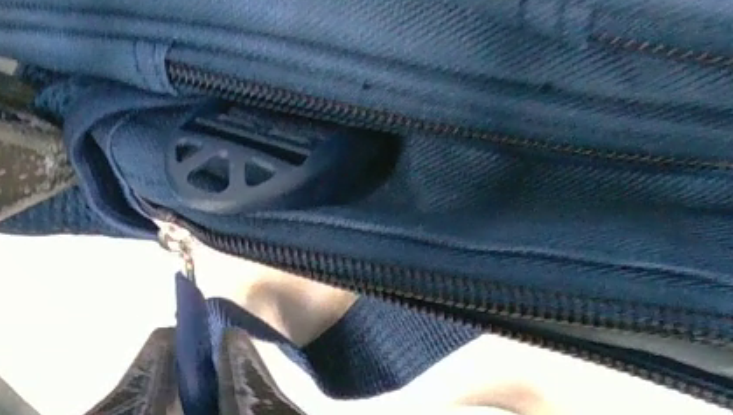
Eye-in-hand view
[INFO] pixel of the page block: not in the image
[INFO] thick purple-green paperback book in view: nope
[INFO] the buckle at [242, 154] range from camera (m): 0.13
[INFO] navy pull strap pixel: [189, 321]
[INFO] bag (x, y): [565, 76]
